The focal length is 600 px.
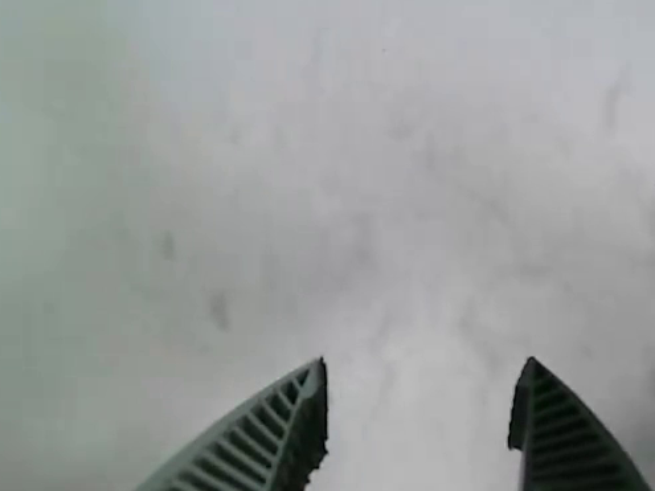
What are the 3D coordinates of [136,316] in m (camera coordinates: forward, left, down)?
(0.173, 0.054, 0.020)

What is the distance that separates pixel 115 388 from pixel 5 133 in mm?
82

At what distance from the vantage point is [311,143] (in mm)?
174

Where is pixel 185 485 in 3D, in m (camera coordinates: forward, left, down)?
(0.089, 0.021, 0.035)

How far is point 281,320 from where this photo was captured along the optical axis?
169 mm

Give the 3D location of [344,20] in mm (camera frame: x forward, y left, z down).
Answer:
(177, -5, -65)

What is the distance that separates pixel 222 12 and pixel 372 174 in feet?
0.21

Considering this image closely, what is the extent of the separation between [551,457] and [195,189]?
0.12m

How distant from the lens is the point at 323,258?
17.0cm

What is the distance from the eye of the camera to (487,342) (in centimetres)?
16.2

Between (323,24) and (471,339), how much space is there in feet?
0.33

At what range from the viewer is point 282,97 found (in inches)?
6.96

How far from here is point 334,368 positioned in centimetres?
16.6

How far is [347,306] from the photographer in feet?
0.55

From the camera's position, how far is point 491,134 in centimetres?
16.9

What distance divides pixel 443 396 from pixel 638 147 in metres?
0.09

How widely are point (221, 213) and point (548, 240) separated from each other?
3.63 inches

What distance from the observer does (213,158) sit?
17.7 cm
